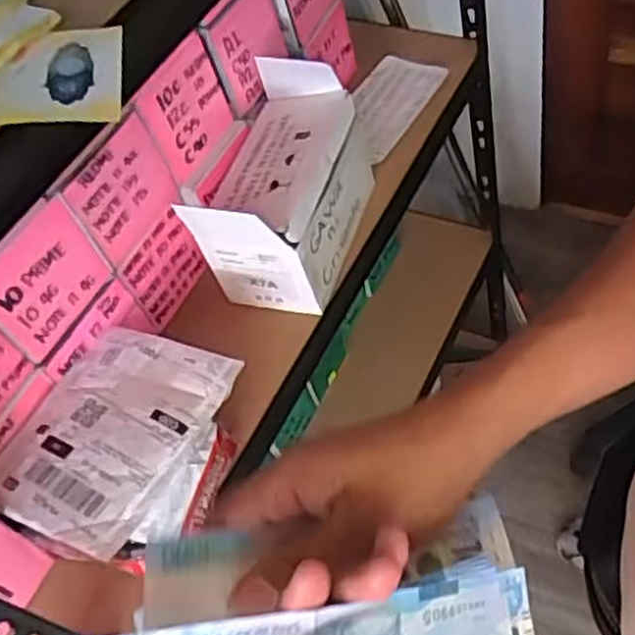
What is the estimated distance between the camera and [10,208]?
0.372 metres

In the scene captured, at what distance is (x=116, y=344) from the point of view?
0.648m

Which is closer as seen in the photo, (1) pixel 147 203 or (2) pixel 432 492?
(2) pixel 432 492

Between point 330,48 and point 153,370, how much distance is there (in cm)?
41.4

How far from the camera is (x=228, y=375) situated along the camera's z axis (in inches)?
24.09

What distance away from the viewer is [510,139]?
5.432ft

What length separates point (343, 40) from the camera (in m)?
0.847

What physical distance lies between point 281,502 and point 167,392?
28.6cm

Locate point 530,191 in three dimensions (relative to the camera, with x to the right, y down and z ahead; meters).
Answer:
(0.508, -0.298, 1.748)

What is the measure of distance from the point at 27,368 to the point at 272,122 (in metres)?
0.294

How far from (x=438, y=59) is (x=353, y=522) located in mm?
689

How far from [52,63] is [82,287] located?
0.274 meters

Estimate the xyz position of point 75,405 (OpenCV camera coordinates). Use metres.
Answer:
(-0.175, 0.065, 0.620)

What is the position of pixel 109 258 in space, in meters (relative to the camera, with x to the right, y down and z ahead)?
(-0.159, -0.048, 0.652)

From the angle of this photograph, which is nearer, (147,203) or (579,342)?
(579,342)

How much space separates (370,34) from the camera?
0.913 meters

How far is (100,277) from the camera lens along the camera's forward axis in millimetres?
648

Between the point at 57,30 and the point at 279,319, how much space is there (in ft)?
1.211

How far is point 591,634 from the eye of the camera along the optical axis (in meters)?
1.256

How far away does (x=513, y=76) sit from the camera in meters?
1.554
